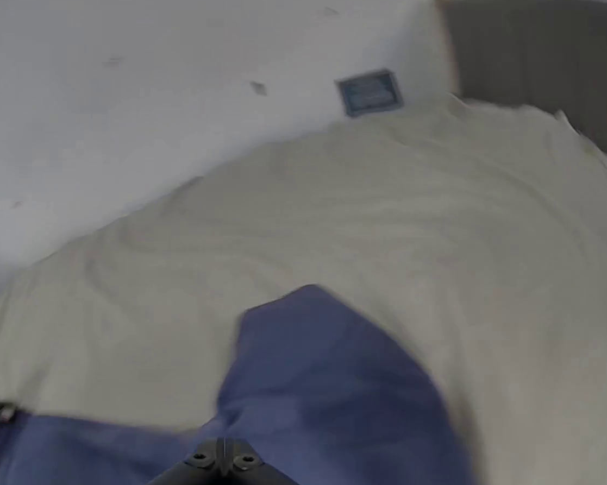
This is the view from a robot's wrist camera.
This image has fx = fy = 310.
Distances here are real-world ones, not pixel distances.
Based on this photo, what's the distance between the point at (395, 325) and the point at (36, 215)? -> 124.8 centimetres
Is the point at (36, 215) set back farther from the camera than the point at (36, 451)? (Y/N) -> Y
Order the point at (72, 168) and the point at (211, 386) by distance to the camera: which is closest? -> Closer: the point at (211, 386)
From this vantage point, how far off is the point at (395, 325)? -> About 27.6 centimetres from the camera.
